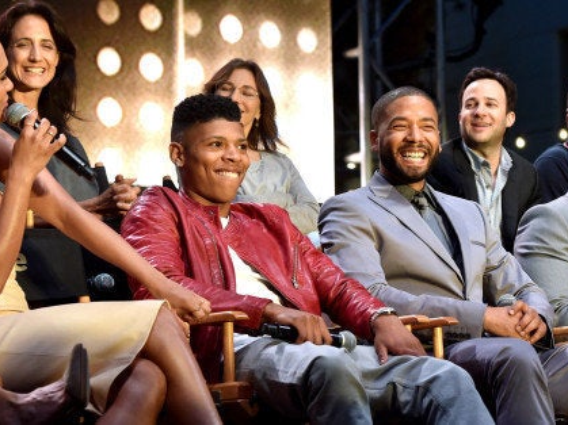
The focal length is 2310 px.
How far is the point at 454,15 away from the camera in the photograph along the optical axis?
18846 millimetres

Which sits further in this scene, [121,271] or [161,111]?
[161,111]

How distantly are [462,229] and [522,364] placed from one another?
1.11 metres

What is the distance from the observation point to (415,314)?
6429 millimetres

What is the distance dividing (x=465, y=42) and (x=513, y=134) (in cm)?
112

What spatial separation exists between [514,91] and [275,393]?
4095 millimetres

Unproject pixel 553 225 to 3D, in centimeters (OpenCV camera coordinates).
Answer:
(85, 4, 731)

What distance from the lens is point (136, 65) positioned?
9511 mm

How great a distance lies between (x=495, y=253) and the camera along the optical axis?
705 cm

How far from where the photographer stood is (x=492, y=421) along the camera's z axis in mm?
5533

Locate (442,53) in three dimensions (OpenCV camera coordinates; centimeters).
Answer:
(77, -77, 1123)

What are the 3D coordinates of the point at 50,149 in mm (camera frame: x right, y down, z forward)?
(-529, -143, 5255)

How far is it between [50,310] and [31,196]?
661 mm

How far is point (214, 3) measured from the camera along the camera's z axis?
10.1 metres

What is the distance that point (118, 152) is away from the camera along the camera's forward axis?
936 cm

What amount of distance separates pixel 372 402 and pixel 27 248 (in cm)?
124

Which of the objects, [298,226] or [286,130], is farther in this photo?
[286,130]

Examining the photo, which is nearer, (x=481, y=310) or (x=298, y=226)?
(x=481, y=310)

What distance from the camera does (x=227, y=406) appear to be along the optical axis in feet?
18.3

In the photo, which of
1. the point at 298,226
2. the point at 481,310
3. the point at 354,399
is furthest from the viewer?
the point at 298,226

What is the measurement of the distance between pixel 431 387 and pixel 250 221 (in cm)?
101

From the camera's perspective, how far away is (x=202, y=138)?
6.35 m

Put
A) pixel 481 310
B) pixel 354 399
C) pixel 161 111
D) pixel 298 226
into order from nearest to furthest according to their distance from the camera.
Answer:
pixel 354 399 < pixel 481 310 < pixel 298 226 < pixel 161 111
